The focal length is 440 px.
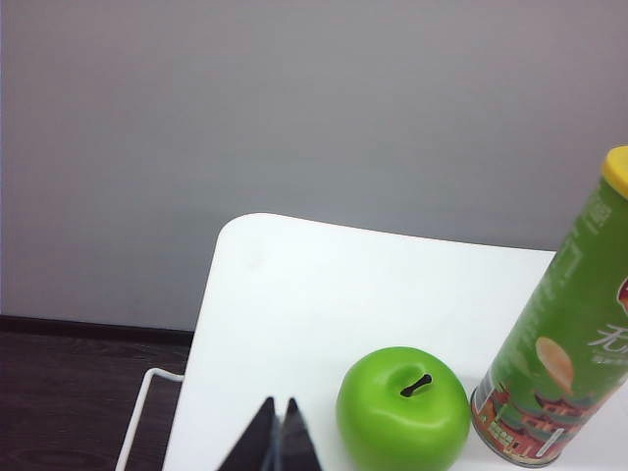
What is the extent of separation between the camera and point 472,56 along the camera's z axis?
0.699 meters

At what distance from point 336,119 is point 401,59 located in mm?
142

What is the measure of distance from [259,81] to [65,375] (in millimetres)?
840

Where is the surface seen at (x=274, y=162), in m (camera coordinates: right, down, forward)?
(-0.088, -0.137, 0.818)

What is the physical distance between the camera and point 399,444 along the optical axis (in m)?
0.243

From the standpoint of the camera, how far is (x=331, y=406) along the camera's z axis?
1.044 feet

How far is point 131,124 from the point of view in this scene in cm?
77.3

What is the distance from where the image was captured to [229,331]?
359 mm

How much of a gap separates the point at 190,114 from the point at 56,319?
68.8 cm

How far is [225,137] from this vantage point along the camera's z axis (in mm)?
787

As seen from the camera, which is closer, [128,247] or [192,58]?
[192,58]

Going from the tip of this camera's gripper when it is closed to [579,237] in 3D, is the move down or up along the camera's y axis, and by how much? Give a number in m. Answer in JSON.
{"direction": "up", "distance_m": 0.037}

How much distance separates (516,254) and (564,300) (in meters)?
0.270

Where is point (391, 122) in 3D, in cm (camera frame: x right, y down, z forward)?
(11.8, -19.7, 76.8)

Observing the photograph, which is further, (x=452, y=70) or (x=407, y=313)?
(x=452, y=70)

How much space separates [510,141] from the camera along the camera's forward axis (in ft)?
2.592

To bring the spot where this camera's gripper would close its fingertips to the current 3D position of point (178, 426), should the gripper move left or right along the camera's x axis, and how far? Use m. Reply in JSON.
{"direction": "left", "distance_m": 0.084}

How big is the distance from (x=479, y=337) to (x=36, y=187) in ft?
2.780

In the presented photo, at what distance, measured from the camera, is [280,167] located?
823mm

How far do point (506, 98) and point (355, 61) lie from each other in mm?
260

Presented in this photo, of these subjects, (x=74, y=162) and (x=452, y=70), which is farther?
(x=74, y=162)

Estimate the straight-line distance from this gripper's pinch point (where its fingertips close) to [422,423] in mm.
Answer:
178

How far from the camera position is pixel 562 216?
889 millimetres

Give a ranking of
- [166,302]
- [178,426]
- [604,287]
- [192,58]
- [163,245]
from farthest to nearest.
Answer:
1. [166,302]
2. [163,245]
3. [192,58]
4. [178,426]
5. [604,287]

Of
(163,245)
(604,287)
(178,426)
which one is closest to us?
(604,287)

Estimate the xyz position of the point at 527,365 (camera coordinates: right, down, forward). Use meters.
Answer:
(0.121, 0.076, 0.265)

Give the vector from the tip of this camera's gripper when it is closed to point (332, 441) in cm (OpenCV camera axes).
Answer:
(1.6, 9.9, 20.4)
